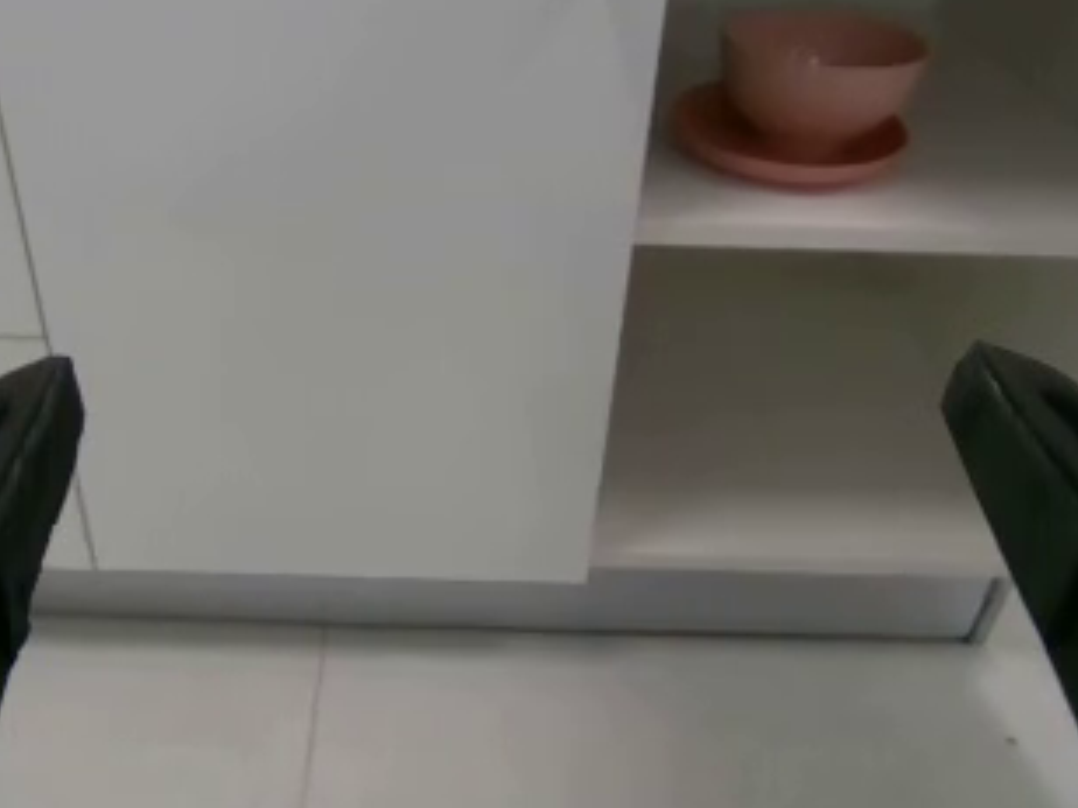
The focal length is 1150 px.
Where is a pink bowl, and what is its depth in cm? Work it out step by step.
Location: (799, 89)
Opposite edges: (726, 80), (915, 80)
Apparent size = 915 - 726 = 189 px
Real size ~ 12.7 cm
Depth = focal length * real size / apparent size = 1150 * 12.7 / 189 = 77.3 cm
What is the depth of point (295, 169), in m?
0.71
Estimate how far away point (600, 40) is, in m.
0.67
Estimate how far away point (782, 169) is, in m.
0.79
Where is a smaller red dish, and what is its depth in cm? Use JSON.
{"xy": [712, 131], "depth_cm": 83.6}
